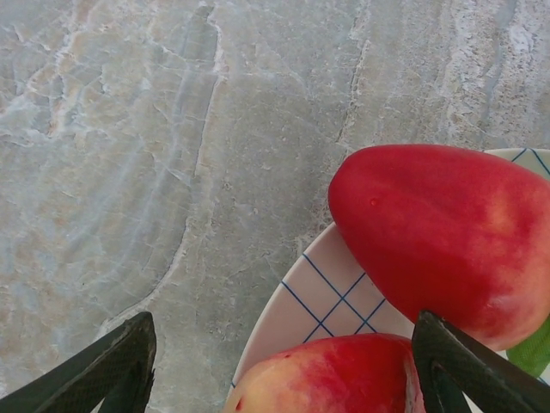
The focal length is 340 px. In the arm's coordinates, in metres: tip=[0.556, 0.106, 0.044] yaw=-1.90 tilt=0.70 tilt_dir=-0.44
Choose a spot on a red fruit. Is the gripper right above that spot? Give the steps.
Red fruit: at (362, 373)
Going straight down, the gripper lands at: (279, 322)
Error right in the image ≈ 0.019 m
Error up in the image ≈ -0.009 m
Image right, in the arm's axes = (cos(yaw), sin(yaw)) = (cos(-1.90), sin(-1.90)) = (-0.323, -0.946)
Image up, in the arm's axes = (-sin(yaw), cos(yaw)) = (0.946, -0.323)
Move = error right × image right + error up × image up = 0.019 × (-0.323, -0.946) + (-0.009) × (0.946, -0.323) = (-0.015, -0.015) m
Goal = tip + move = (0.556, 0.106) + (-0.015, -0.015) = (0.541, 0.091) m
Length of the move = √((-0.015)² + (-0.015)²) = 0.021 m
Lined up (within 0.02 m)? 0.021 ≥ 0.02, so no
